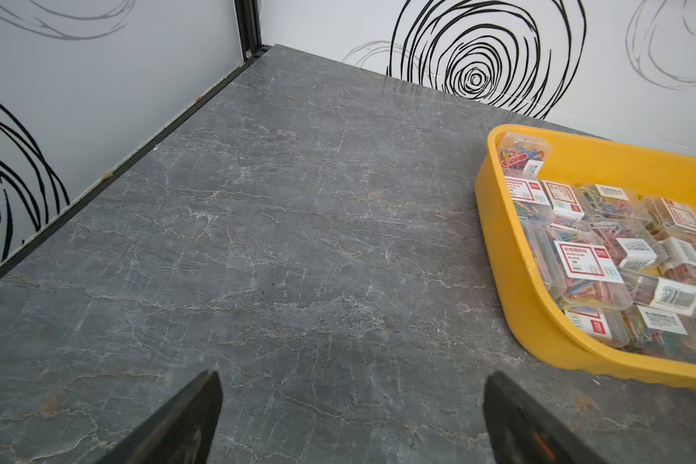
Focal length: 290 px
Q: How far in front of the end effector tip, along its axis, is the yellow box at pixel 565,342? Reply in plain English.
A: Along the tool axis, the yellow box at pixel 565,342 sits beyond the tool tip by 7.7 cm.
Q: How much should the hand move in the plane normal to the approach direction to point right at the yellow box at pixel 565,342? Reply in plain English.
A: The alignment correction needed for the yellow box at pixel 565,342 in the gripper's own frame is 14.8 cm to the right and 7.3 cm down.
